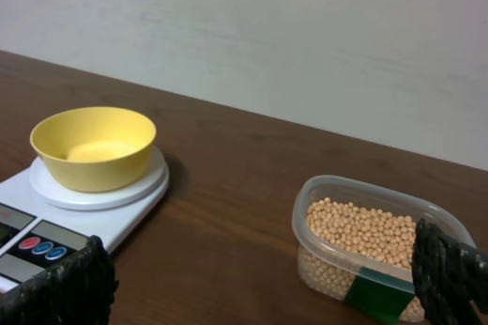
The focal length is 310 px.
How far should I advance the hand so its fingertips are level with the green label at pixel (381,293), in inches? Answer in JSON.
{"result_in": 3.9}
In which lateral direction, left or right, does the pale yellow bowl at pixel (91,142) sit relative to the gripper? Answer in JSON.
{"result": "left"}
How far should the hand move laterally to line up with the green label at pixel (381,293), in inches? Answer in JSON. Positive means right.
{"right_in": 3.9}
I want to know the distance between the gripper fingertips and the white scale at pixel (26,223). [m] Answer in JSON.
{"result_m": 0.283}
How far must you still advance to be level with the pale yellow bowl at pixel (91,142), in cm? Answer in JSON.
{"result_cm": 26.3}
